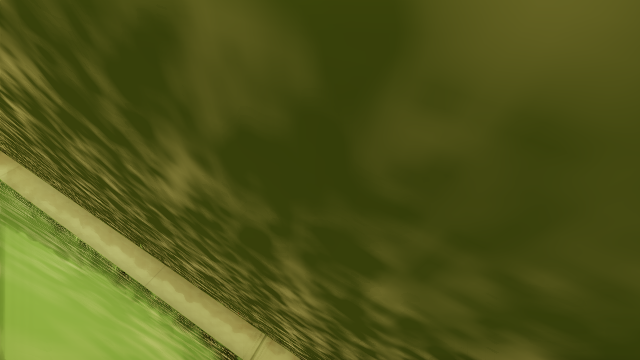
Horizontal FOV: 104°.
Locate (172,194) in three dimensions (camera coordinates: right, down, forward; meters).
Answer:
(-0.152, 0.015, 0.261)

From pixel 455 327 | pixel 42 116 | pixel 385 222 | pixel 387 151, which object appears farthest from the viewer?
pixel 42 116

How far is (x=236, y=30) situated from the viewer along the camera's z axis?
84 mm

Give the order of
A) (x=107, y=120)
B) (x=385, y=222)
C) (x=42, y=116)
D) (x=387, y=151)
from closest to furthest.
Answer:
1. (x=387, y=151)
2. (x=385, y=222)
3. (x=107, y=120)
4. (x=42, y=116)

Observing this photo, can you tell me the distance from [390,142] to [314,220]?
0.08 metres

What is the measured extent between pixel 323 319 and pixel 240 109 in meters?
0.28

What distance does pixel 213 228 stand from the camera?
272 millimetres

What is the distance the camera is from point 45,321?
0.337 feet

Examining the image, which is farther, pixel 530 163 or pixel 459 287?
pixel 459 287

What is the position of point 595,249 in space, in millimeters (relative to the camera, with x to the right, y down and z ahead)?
(81, 20, 74)

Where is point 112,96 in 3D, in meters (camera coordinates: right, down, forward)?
(-0.139, -0.056, 0.169)

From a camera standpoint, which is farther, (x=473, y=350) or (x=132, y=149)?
(x=132, y=149)

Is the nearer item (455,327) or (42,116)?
(455,327)

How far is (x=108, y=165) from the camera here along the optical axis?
0.32m

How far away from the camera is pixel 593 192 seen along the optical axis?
0.211 feet

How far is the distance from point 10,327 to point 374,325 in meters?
0.22

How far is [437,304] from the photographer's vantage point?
14.3 centimetres

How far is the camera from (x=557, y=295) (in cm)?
9.4

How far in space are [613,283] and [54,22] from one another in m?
0.27

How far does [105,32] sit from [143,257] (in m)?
1.18

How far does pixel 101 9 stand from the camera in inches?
4.42

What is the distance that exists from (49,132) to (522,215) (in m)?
0.53

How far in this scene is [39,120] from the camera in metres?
0.34
